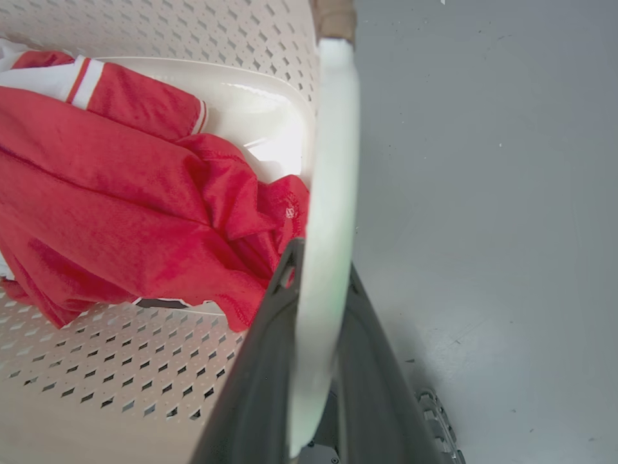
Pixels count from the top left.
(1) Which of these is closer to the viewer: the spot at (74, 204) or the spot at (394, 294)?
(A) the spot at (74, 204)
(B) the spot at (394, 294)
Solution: (A)
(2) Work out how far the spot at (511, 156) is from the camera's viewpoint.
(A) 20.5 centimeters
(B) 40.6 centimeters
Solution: (B)
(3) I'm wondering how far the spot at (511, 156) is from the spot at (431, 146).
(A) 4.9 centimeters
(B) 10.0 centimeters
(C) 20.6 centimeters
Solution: (B)
